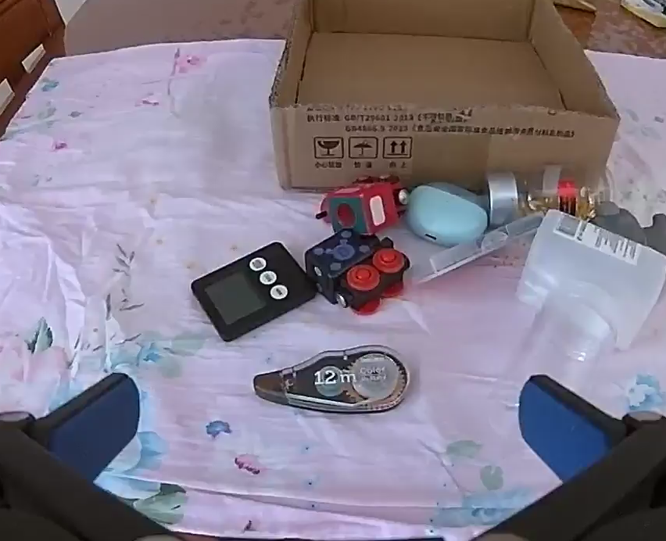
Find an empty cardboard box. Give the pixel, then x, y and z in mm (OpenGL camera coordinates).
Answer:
(442, 142), at (77, 89, -394)

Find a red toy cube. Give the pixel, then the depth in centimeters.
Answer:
(364, 205), 36.2 centimeters

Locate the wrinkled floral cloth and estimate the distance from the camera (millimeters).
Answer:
(63,201), 430 millimeters

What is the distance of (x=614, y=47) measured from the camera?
1.980ft

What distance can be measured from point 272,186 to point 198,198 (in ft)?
0.188

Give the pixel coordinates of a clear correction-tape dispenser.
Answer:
(337, 380)

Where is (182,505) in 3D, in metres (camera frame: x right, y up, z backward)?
(-0.078, -0.123, -0.279)

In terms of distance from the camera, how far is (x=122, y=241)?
40.0 centimetres

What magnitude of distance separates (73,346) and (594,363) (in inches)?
12.88

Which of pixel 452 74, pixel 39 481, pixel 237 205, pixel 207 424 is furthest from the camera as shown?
pixel 452 74

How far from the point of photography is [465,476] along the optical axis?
0.292 m

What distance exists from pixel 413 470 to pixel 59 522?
0.253m

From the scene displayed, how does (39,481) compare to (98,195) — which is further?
(98,195)

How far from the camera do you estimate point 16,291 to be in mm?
373

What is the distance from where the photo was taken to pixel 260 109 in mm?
505

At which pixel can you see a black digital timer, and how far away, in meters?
(254,291), 0.367 meters

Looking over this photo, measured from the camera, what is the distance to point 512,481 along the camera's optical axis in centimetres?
28.9

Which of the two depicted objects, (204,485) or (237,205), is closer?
(204,485)

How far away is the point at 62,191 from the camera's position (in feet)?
1.435

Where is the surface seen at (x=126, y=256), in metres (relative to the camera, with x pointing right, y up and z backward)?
(-0.145, 0.009, -0.390)

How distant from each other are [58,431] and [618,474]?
9.9 cm

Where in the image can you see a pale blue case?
(442,214)

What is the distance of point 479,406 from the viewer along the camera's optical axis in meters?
0.319
